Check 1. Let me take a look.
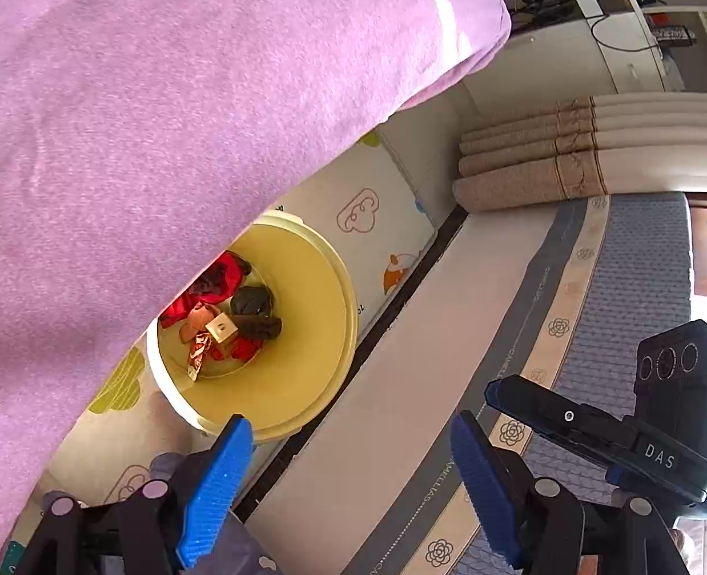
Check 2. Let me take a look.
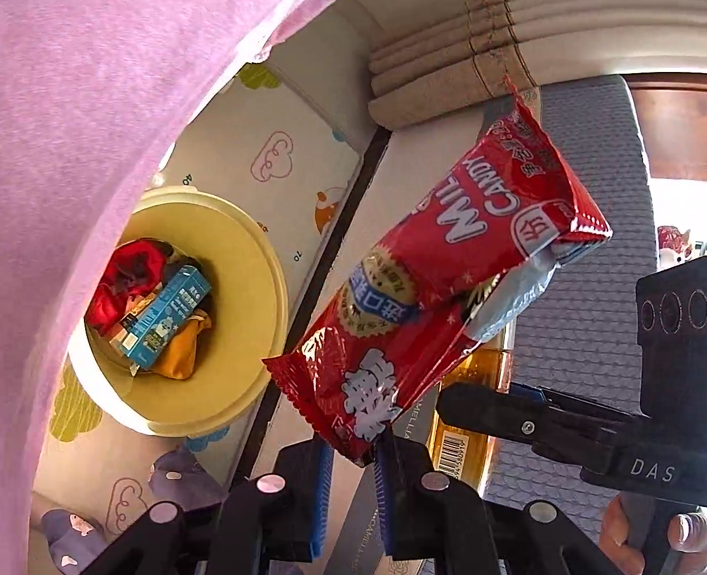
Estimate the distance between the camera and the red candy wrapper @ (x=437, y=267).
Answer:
Roughly 8.3 cm.
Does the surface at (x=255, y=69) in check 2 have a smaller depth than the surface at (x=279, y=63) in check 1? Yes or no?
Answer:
No.
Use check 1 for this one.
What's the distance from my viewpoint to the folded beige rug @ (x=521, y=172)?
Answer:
Roughly 80.8 cm.
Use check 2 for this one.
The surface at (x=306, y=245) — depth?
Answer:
Roughly 81.2 cm.
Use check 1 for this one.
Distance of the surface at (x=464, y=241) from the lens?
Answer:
Roughly 92.9 cm.
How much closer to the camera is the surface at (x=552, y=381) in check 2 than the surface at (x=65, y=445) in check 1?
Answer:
6.7 cm.
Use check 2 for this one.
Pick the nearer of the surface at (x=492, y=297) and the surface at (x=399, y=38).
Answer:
The surface at (x=492, y=297).
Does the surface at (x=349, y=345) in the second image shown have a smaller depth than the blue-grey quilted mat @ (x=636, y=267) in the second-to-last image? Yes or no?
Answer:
Yes.
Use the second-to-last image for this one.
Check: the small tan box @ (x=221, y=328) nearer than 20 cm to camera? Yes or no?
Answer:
No.
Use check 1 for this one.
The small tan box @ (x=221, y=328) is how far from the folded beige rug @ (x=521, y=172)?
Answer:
Roughly 79.5 cm.
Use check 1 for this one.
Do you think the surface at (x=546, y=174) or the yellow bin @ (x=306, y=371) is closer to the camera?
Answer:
The yellow bin @ (x=306, y=371).
